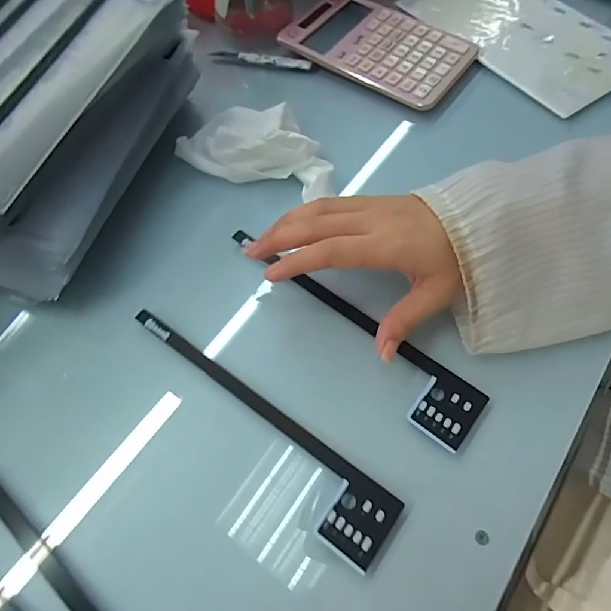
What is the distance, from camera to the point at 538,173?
0.918 feet

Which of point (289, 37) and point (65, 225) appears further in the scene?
point (289, 37)

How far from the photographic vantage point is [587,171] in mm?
280

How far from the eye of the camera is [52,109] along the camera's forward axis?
287mm

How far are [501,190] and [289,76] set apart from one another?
0.911 feet

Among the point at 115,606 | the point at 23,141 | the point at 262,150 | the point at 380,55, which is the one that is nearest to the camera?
the point at 115,606

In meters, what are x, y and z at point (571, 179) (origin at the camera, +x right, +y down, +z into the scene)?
(0.164, -0.078, 0.276)

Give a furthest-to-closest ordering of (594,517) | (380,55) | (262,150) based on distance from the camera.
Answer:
(380,55) > (262,150) > (594,517)

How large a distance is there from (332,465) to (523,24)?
0.477 metres

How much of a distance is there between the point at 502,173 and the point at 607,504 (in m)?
0.233

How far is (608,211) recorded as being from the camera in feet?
0.893

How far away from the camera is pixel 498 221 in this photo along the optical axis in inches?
10.65

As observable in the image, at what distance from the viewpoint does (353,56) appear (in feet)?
1.415

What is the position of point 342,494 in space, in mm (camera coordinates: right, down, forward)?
(22, 113, 268)

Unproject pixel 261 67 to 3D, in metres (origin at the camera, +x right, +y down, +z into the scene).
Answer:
(-0.045, -0.244, 0.457)

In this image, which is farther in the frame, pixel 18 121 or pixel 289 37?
pixel 289 37

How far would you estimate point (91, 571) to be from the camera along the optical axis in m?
0.256

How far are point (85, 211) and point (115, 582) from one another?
0.807ft

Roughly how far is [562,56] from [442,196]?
10.78 inches

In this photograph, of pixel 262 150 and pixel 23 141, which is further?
pixel 262 150

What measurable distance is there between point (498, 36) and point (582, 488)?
42.0 cm

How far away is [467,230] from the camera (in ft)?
0.895

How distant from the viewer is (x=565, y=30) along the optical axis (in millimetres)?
456
